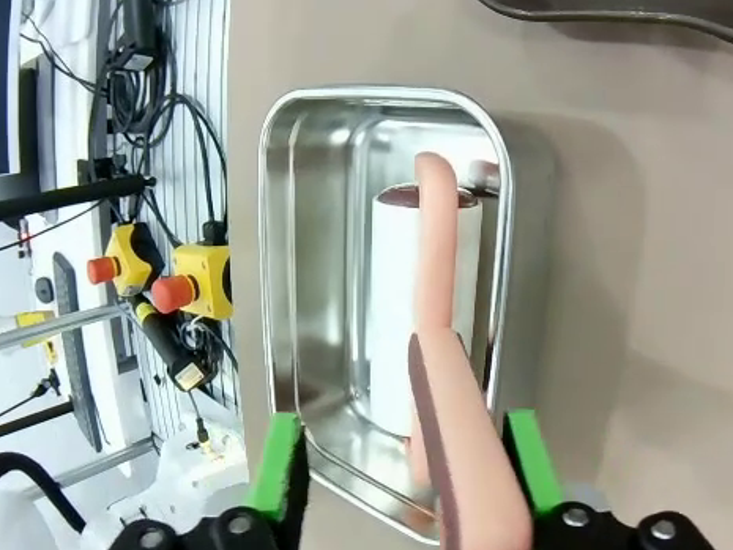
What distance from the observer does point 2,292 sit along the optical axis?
5.096 feet

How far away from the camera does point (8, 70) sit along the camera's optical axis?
753 millimetres

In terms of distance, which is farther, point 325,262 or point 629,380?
point 325,262

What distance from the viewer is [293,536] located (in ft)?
0.356

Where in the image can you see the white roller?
(393, 303)

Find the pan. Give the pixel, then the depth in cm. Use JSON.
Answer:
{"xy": [305, 224], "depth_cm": 27.6}

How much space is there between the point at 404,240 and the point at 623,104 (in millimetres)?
99

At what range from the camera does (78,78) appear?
0.829 m

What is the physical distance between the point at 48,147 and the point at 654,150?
1135 mm

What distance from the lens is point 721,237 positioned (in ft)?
0.573

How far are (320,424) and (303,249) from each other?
95 mm

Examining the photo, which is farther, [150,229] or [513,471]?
[150,229]

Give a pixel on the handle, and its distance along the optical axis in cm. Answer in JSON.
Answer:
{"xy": [454, 382], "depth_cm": 14.7}

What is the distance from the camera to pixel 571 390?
230mm

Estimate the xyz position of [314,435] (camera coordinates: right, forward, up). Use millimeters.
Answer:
(-29, 295, -85)

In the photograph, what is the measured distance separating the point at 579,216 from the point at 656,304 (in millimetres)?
46

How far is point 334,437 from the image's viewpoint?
298 millimetres

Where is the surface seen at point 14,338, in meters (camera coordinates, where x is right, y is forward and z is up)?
(-0.557, 0.778, -0.093)

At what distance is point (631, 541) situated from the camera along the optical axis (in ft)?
0.301

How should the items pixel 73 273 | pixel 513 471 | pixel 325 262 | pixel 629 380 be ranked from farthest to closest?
pixel 73 273, pixel 325 262, pixel 629 380, pixel 513 471
